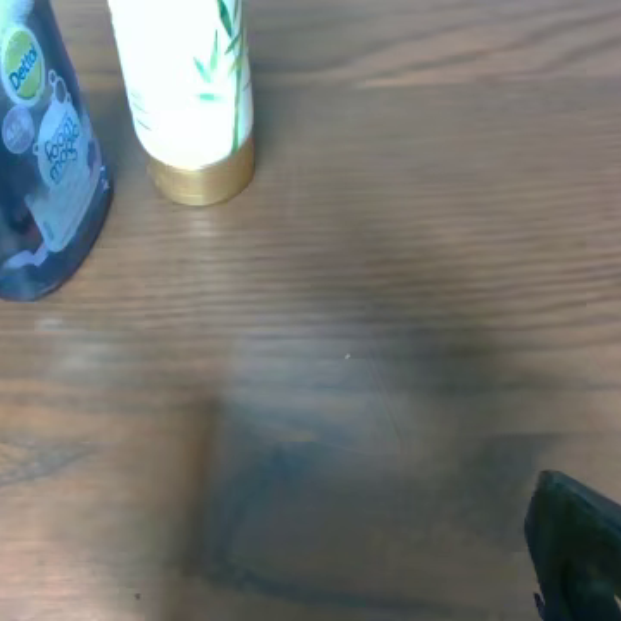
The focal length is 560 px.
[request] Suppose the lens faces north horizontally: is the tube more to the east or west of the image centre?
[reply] west
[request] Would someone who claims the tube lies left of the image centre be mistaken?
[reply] no
